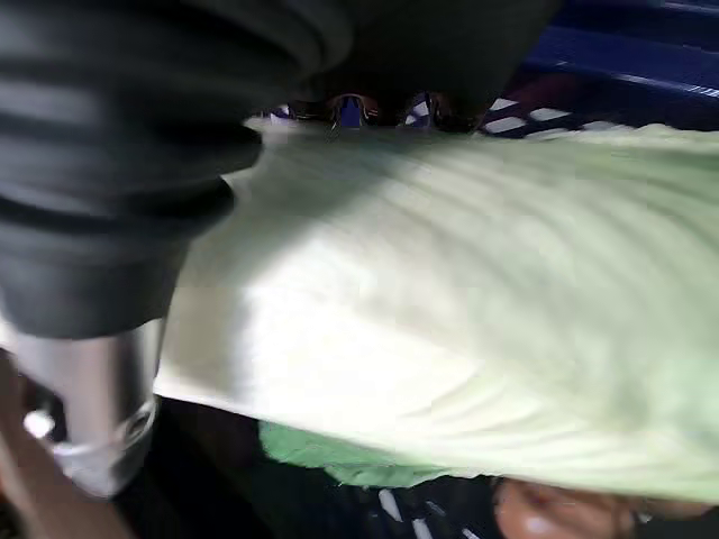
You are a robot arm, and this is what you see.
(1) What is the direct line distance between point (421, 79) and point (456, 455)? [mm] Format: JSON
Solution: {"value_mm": 101}
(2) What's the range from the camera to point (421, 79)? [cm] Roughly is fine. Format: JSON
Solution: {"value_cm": 9}
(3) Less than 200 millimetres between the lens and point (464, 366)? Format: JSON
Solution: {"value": true}
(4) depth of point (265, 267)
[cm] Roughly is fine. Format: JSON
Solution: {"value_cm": 9}
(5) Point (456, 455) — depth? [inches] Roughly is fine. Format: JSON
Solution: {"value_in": 4}
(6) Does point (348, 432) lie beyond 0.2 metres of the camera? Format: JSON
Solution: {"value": false}
